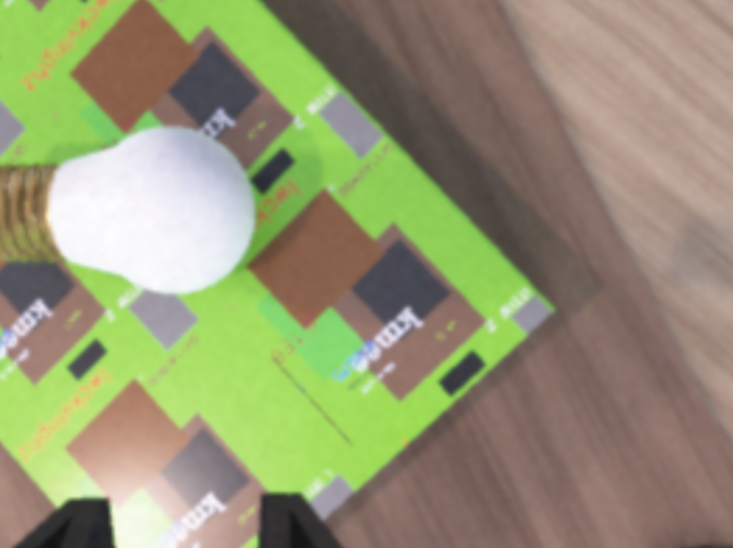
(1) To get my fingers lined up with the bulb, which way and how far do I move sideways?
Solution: left 2.6 cm
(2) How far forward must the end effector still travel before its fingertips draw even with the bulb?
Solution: 10.7 cm
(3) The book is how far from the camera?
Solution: 26.0 cm
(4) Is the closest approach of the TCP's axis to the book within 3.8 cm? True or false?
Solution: false
